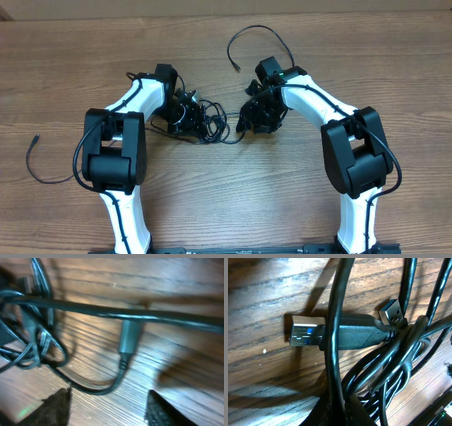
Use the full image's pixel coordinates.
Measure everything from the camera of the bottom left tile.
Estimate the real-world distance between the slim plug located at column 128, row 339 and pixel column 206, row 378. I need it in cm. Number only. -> 4.7
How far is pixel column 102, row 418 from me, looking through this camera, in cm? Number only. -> 15.6
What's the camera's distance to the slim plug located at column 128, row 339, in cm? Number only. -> 9.1
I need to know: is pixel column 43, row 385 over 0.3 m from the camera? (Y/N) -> N
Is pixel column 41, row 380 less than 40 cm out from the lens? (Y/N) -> Y
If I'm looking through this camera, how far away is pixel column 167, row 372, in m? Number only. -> 0.093
